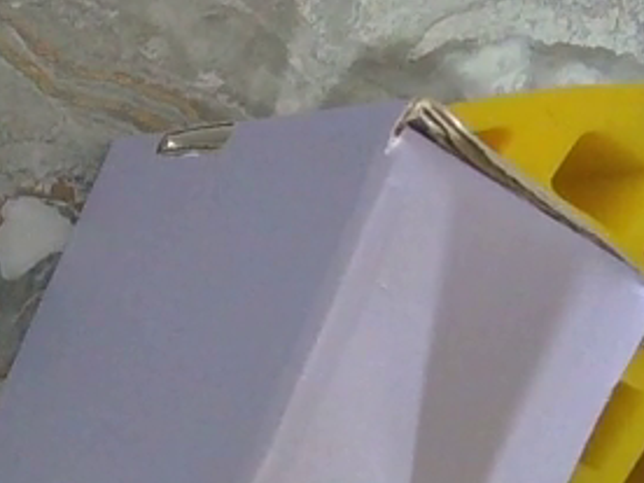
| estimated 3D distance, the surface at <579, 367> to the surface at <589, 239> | 0.014 meters |
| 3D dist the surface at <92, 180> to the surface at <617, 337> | 0.148 meters |
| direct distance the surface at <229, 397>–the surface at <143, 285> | 0.050 meters |
